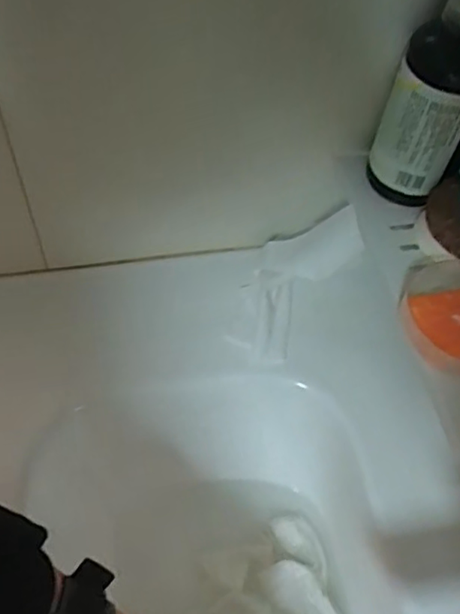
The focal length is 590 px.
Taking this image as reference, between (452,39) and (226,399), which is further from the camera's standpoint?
(226,399)

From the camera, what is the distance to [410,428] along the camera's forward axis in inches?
21.24

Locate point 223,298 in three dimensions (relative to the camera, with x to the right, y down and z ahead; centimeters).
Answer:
(-0.7, -0.8, 57.4)

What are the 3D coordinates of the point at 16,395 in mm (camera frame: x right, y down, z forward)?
(-190, 79, 517)

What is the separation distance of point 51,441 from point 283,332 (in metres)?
0.231

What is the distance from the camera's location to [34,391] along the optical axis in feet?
1.707

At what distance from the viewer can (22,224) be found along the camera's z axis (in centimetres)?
54.8

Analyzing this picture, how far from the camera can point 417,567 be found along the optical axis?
483mm

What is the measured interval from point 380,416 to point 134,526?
0.244 metres

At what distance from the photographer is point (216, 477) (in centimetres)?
57.2

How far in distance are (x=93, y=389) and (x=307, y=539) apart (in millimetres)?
250

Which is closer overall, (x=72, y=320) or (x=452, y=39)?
(x=452, y=39)

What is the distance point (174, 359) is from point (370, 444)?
0.198 m

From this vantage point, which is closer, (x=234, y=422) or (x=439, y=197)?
(x=439, y=197)

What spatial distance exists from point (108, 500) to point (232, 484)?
12.2cm

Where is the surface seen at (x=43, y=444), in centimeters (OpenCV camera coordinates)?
(-16.2, 12.0, 50.9)

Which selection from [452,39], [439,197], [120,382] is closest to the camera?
[452,39]

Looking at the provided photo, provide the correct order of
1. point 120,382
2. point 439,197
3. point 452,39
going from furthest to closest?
point 120,382
point 439,197
point 452,39

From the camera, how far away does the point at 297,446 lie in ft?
1.868

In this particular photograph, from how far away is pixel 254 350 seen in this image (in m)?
0.557

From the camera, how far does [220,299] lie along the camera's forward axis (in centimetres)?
57.4

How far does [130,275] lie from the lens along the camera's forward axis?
0.587 metres

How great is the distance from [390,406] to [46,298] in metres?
0.337
